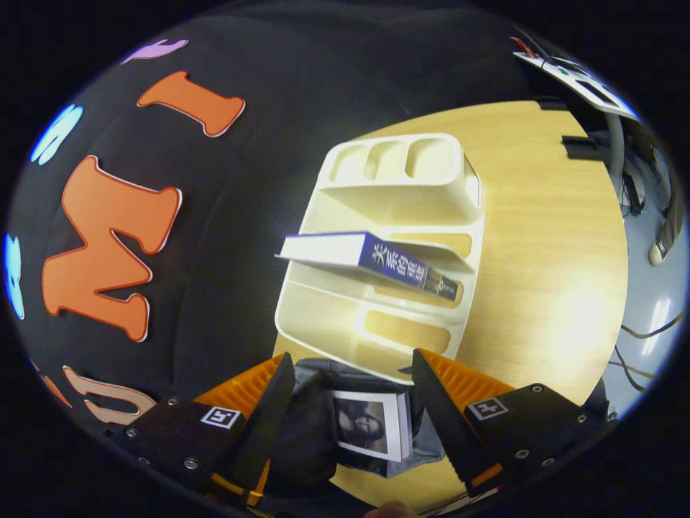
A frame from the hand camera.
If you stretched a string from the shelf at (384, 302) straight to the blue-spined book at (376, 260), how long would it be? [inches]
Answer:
It comes to 9.5 inches.
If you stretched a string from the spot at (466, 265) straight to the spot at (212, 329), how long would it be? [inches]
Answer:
It comes to 23.0 inches.
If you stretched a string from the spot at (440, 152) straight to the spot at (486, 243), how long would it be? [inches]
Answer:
It comes to 6.9 inches.
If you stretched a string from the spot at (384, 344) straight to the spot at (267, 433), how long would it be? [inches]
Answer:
It comes to 13.5 inches.
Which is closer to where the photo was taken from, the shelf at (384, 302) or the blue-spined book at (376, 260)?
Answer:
The nearer one is the blue-spined book.
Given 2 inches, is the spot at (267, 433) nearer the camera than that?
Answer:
No
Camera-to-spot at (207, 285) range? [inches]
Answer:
It's 19.0 inches away.
